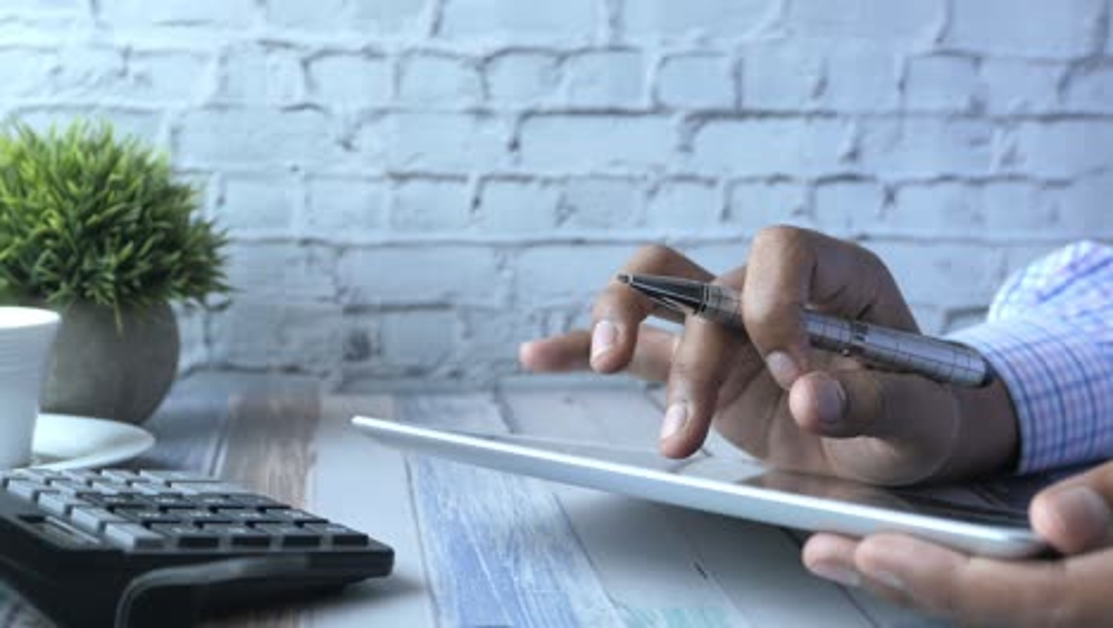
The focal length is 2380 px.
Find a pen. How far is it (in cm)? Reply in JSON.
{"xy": [828, 331], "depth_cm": 87.8}
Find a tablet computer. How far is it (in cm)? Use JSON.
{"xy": [747, 488], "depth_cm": 79.3}
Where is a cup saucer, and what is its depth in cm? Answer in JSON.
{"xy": [84, 441], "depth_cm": 101.2}
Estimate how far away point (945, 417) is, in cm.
91.9
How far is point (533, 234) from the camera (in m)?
1.318
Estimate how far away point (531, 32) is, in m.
1.298
